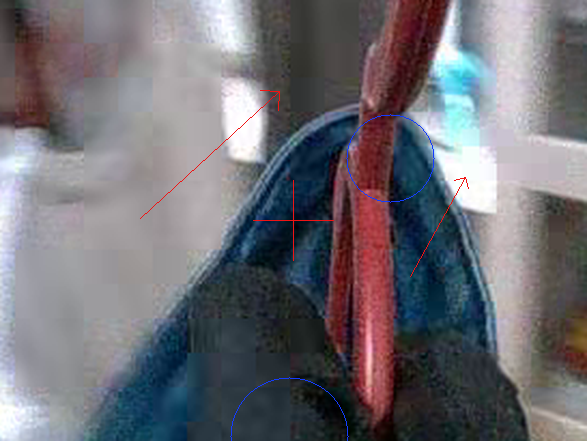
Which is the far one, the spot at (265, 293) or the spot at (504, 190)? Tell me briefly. It's the spot at (504, 190).
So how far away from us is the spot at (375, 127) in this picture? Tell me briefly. About 8.5 centimeters.
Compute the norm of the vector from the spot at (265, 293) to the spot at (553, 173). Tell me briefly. Best guess: 87.1 centimeters.
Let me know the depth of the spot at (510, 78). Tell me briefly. About 90.5 centimeters.
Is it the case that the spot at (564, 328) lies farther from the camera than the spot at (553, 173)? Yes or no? yes
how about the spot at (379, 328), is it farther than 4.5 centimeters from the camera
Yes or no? yes
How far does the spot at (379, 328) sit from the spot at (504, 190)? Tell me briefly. That's roughly 90.7 centimeters.
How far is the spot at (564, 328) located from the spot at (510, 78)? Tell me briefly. About 35.3 centimeters apart.
